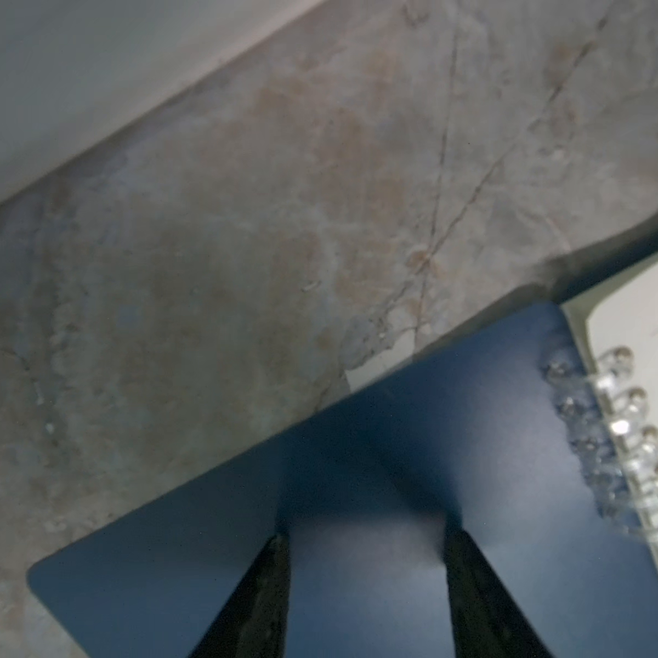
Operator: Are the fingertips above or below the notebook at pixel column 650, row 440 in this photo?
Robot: Below.
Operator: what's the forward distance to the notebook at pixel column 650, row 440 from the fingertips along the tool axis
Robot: 0.8 cm.
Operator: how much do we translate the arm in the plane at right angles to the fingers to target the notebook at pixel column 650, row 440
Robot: Right by 7.0 cm, then up by 2.5 cm.
